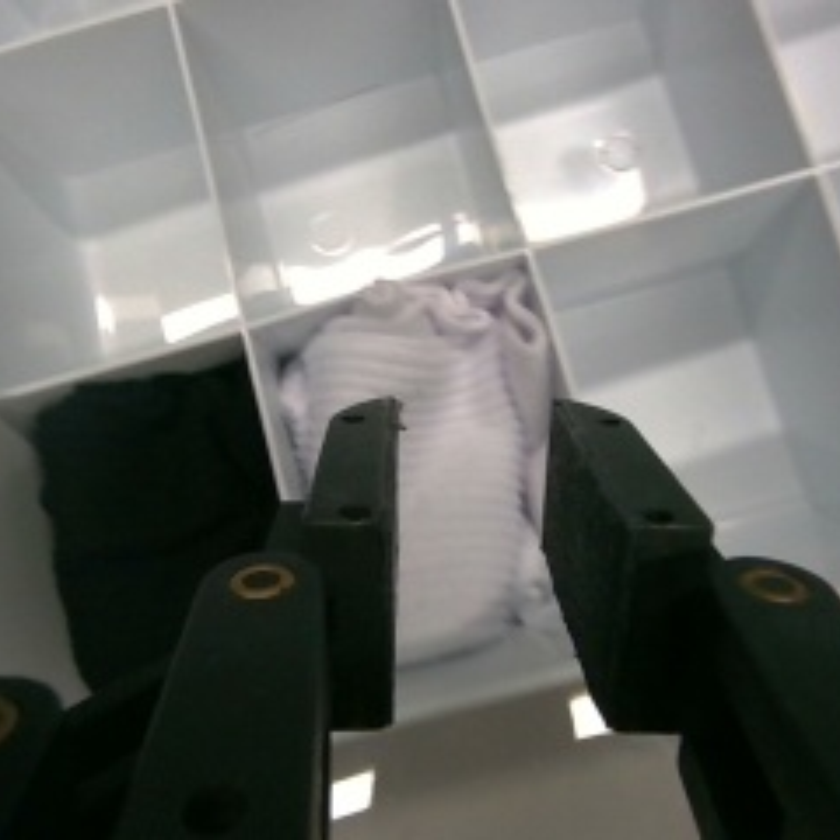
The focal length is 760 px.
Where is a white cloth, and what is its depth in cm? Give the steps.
Pixel: (446, 348)
Edges: (386, 285), (501, 630)
Apparent size = √((501 − 386)² + (630 − 285)²) = 364 px
Real size ≈ 7.6 cm
Distance from the camera = focal length × real size / apparent size = 760 × 7.6 / 364 = 15.9 cm
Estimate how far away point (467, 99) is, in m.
0.184
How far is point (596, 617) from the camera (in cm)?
8.4
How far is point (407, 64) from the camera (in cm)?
21.4
